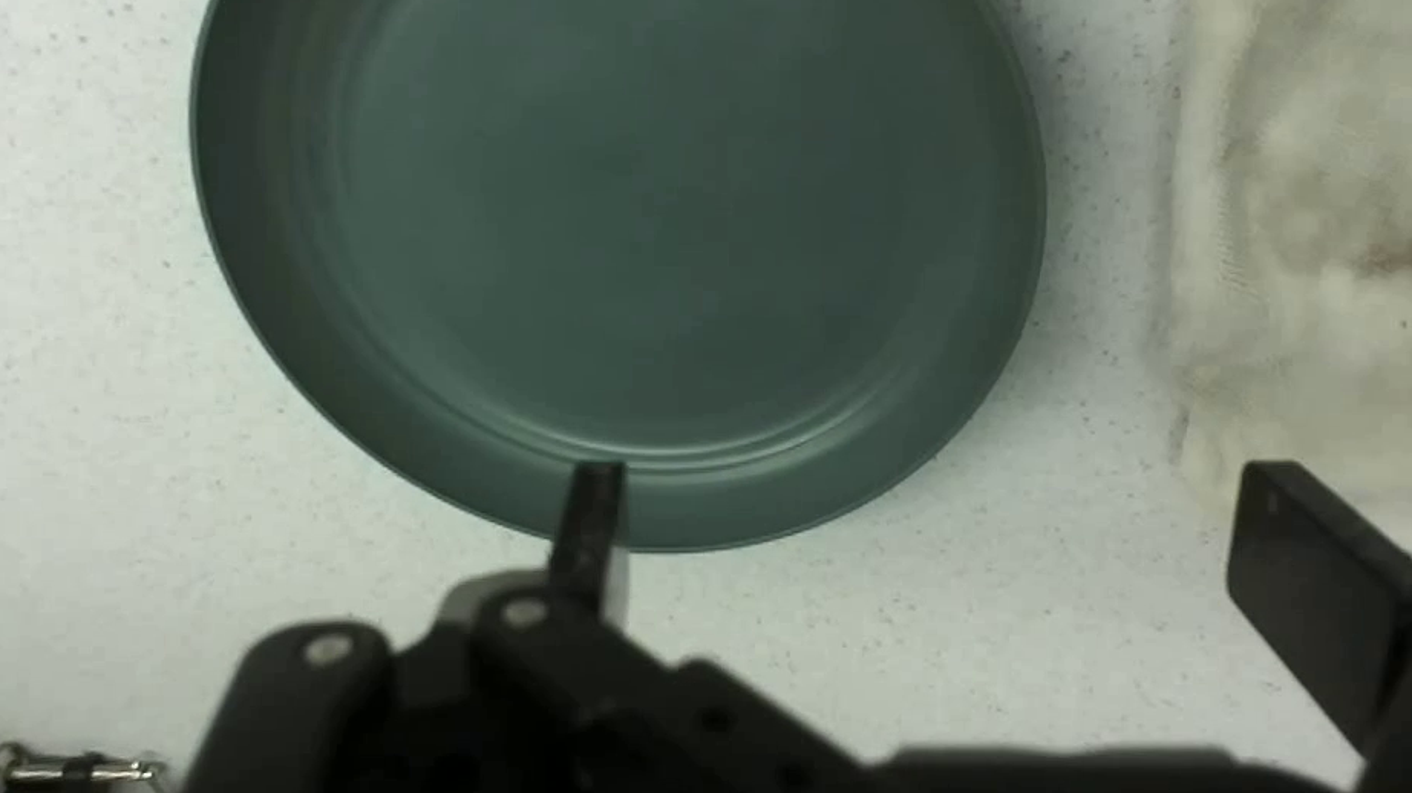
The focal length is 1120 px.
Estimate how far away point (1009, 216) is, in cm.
33.9
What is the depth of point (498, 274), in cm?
38.1
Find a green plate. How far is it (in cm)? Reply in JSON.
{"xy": [617, 158], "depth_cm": 35.2}
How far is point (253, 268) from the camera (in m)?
0.376
